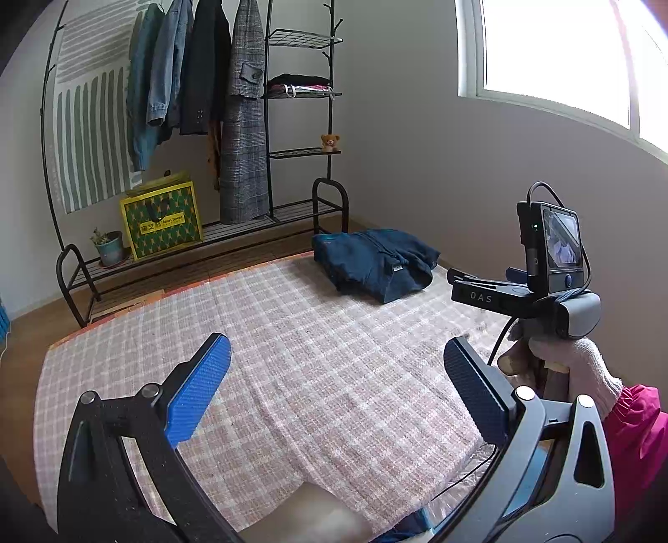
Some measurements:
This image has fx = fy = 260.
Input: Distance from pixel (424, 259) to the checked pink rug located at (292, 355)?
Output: 41.8 cm
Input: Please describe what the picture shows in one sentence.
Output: The picture shows a room in which a folded dark blue garment lies on a checked, light pink covering, with clothes hanging on a black metal rack behind it, black gripper jaws with blue pads in the foreground, and a gloved hand holding a device with a small screen on the right.
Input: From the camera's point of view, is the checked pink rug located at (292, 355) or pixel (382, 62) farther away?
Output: pixel (382, 62)
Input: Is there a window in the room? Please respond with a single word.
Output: Yes
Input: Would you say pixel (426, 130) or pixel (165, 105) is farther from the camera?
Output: pixel (426, 130)
